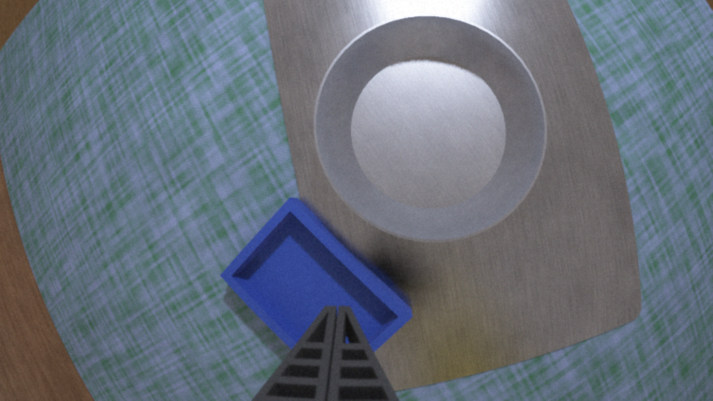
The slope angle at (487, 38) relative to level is 66 degrees.
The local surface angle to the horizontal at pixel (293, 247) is 0 degrees.
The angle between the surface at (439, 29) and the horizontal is 58 degrees.
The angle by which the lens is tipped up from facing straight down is 6 degrees.
